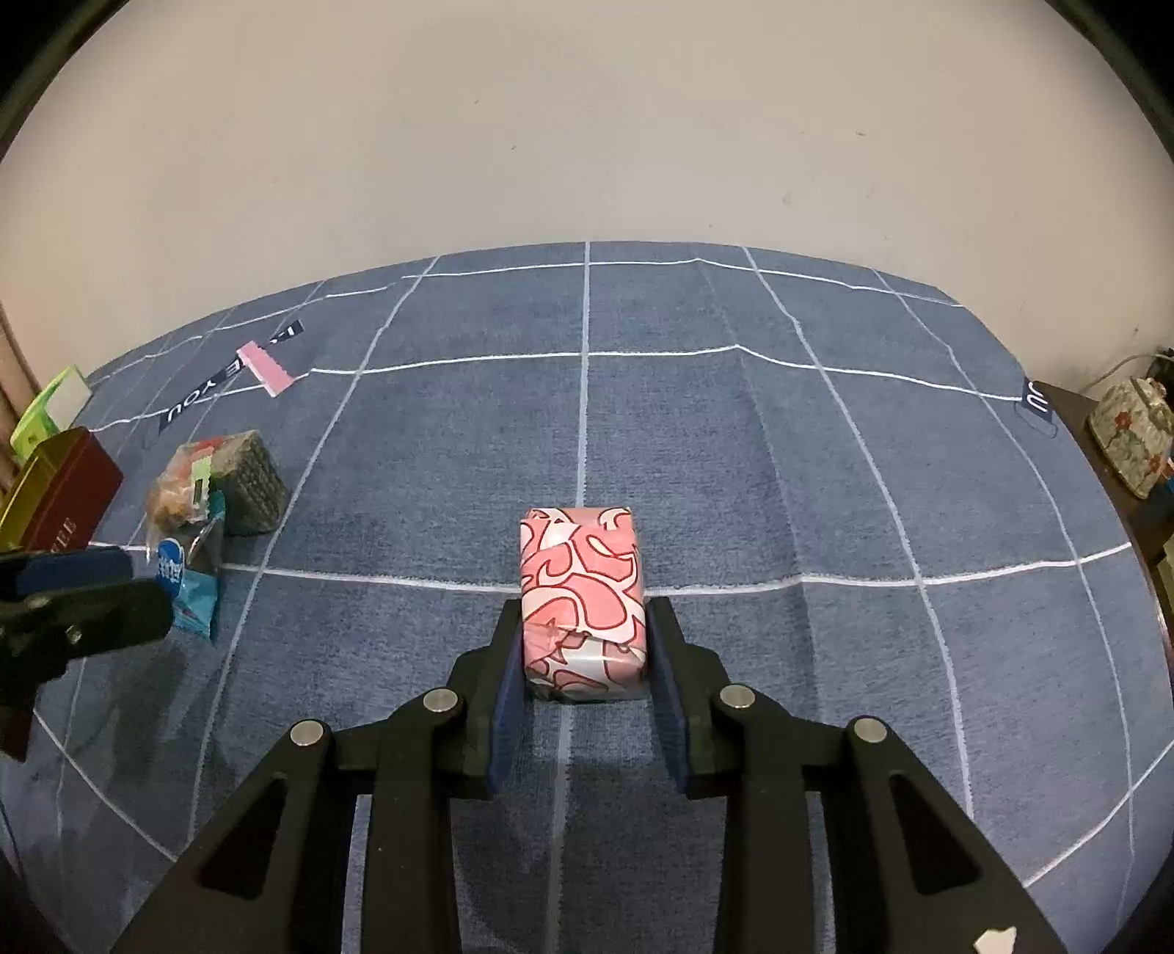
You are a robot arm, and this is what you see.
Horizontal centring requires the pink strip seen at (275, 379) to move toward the right.
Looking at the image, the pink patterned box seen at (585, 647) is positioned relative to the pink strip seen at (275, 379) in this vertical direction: down.
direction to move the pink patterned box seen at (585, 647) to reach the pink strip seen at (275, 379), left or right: left
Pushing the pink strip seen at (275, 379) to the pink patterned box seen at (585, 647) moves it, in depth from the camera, closer
